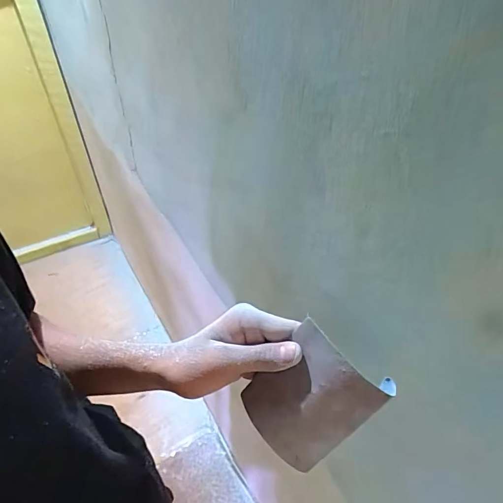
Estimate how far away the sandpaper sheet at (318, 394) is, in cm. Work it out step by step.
Edge pixels: (347, 360), (269, 446)
Actual size ≈ 8.8 cm
Size in pixels = √((347 - 269)² + (446 - 360)²) = 116 px
Focal length ≈ 390 px
Depth = focal length · actual size / size in pixels = 390 · 8.8 / 116 = 29.6 cm
